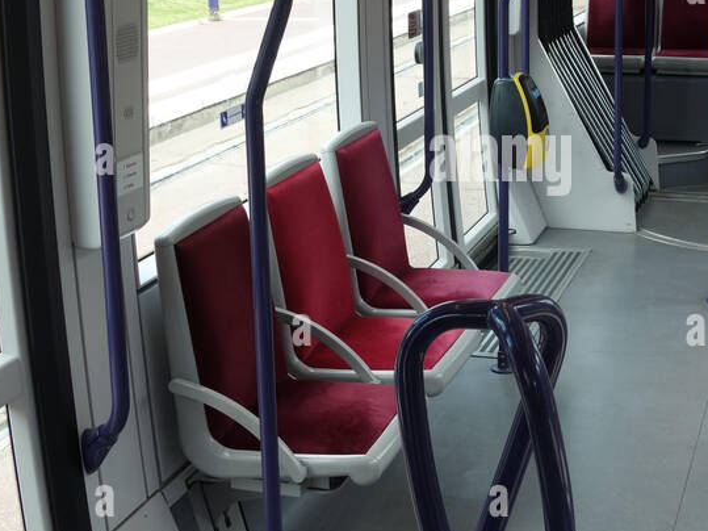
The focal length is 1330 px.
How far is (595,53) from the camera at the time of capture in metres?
8.51

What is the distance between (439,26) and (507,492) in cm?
444

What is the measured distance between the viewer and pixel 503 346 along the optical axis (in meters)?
1.45

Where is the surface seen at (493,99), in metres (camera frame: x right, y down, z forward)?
(0.57, -0.68, 5.39)

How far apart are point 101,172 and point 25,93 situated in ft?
0.79

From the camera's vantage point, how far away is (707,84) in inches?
323

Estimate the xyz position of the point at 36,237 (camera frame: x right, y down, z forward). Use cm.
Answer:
(-73, -7, 319)

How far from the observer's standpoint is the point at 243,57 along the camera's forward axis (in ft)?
14.6

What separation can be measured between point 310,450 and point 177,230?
2.24 feet

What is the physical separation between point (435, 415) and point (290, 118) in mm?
1273

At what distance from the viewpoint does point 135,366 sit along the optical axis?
11.8ft

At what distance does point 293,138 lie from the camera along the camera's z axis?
521 cm

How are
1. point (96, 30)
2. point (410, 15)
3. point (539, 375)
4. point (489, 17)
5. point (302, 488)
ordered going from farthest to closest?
1. point (489, 17)
2. point (410, 15)
3. point (302, 488)
4. point (96, 30)
5. point (539, 375)

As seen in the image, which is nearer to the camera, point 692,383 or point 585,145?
point 692,383

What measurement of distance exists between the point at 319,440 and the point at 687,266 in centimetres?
345

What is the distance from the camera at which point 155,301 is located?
3.73 m

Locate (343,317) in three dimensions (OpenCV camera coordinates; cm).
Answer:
(-3, 17, 451)

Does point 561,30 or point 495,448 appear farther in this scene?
point 561,30

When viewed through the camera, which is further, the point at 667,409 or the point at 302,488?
the point at 667,409

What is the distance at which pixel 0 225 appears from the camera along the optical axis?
316 centimetres

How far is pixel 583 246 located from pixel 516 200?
434 millimetres

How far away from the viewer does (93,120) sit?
312cm

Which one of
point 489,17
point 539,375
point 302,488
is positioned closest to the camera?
point 539,375
